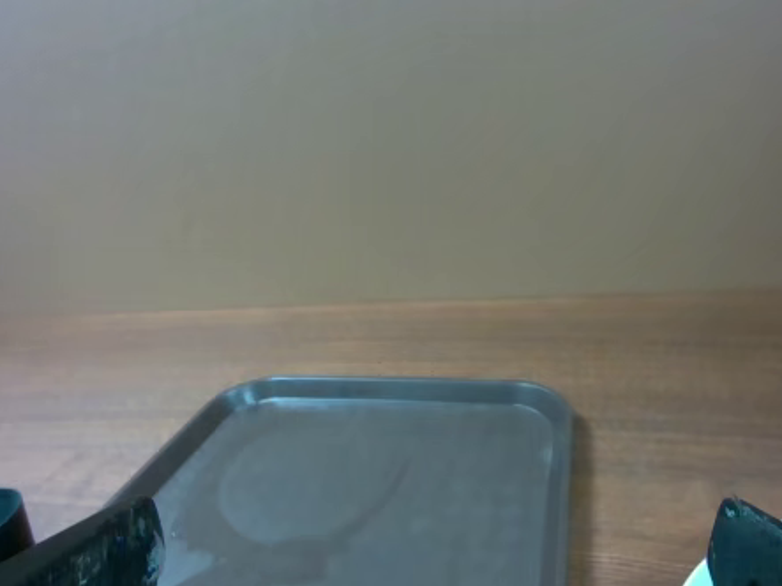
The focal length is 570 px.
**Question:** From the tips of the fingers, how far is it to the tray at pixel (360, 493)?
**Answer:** approximately 29.6 centimetres

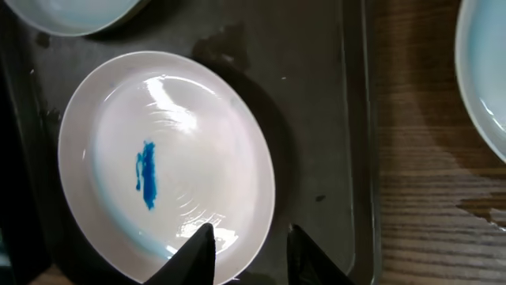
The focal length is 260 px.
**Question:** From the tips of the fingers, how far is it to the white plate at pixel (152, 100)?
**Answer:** approximately 14.7 centimetres

